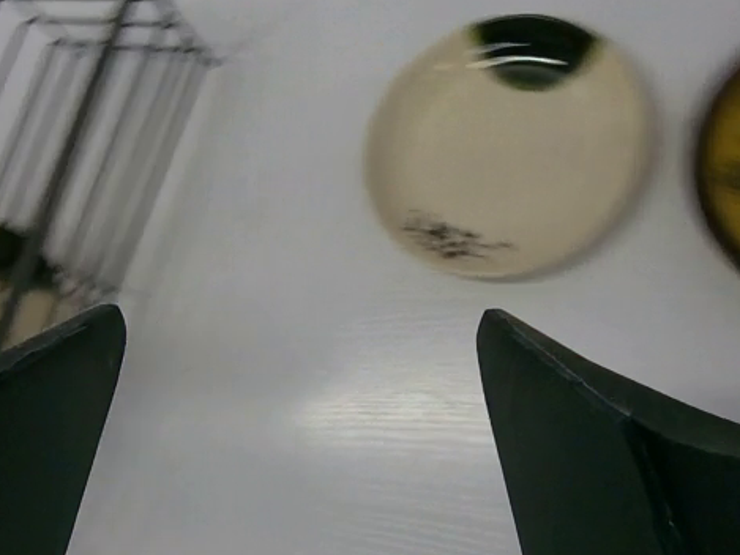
<question>how far away is the dark blotch from the camera in this shot
[centimeters] Round it.</question>
<answer>34</answer>
<question>open gripper how much for the dark blotch, in centimeters? Round it.</question>
<answer>4</answer>
<question>Give an estimate of the overall length of the dark blotch. [centimeters] Round it.</question>
<answer>6</answer>
